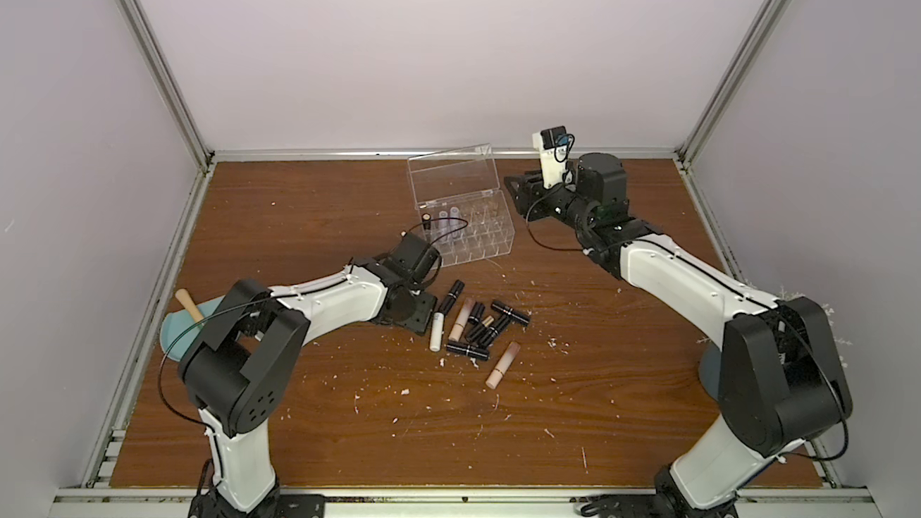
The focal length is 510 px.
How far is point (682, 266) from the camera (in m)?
0.58
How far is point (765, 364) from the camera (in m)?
0.46
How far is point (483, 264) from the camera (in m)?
1.04
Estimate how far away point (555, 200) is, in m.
0.78
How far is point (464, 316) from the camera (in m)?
0.95
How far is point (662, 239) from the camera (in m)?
0.64
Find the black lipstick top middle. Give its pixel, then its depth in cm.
(457, 287), 98.7 cm
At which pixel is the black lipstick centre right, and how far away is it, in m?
(485, 341), 0.917 m
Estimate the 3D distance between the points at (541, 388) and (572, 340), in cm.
11.2
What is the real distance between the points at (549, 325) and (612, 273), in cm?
31.2
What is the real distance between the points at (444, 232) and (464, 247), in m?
0.05
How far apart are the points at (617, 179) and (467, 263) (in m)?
0.43
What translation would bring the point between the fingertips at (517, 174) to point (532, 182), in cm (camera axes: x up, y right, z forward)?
-1.7, 0.2, -10.4
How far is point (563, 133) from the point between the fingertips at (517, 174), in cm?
13.9
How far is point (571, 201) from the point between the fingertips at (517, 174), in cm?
15.3
